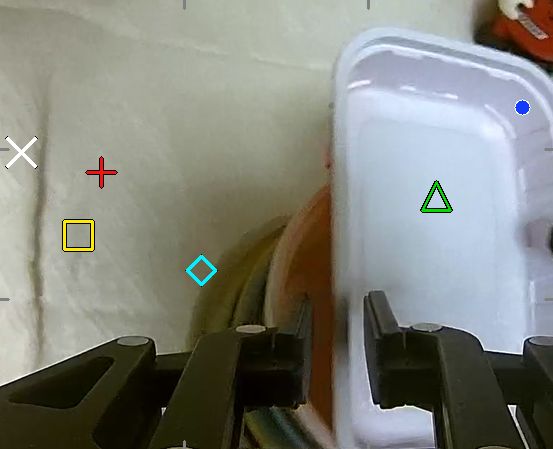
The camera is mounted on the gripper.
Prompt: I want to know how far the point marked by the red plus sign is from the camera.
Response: The depth is 0.322 m.

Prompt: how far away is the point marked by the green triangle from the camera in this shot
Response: The camera is 0.215 m from the point marked by the green triangle.

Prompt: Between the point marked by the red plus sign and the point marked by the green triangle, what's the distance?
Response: My estimate is 0.207 m.

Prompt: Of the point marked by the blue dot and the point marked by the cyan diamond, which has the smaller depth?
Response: the point marked by the blue dot

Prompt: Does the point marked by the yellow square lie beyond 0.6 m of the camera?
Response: No

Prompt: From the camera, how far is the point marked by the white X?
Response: Close to 0.289 m.

